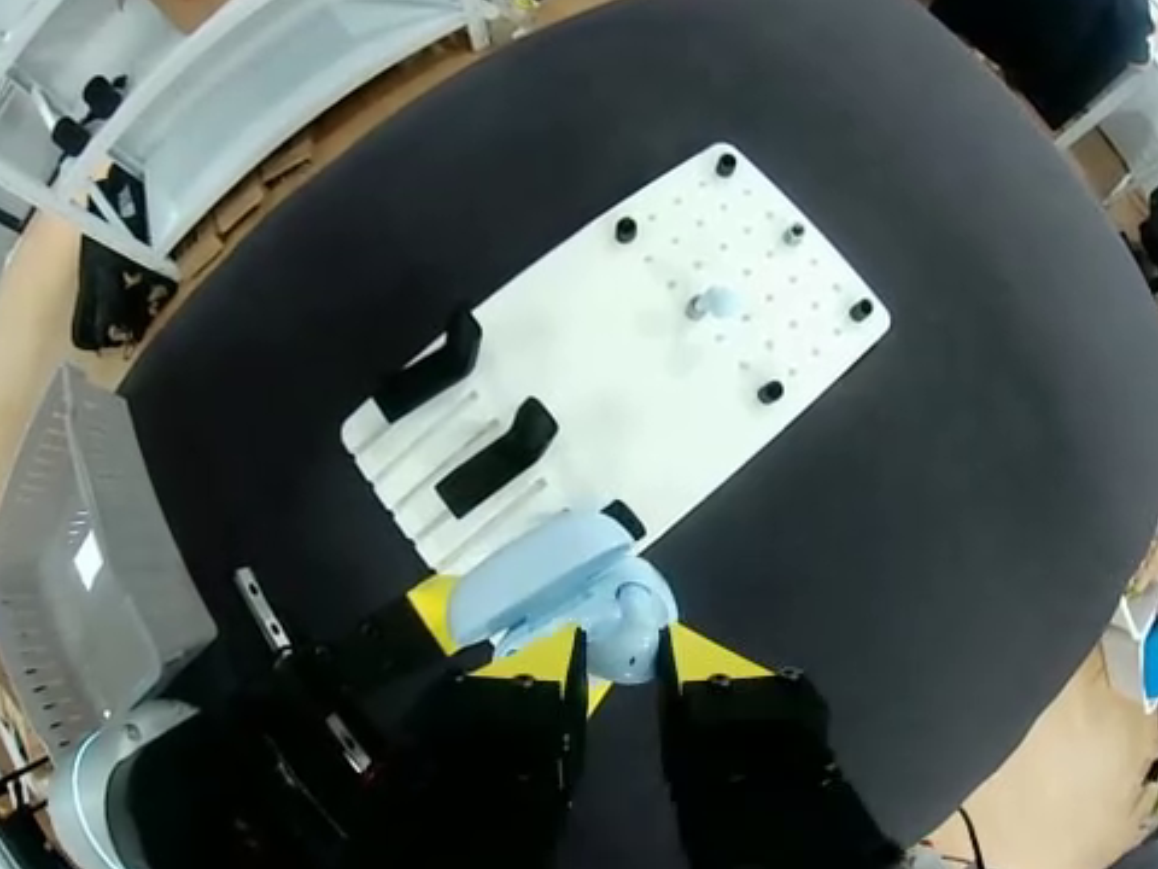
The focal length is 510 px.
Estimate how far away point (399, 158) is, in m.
0.28
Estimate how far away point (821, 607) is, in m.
0.27
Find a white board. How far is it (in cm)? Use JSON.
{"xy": [650, 389], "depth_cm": 26.8}
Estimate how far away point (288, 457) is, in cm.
25.6
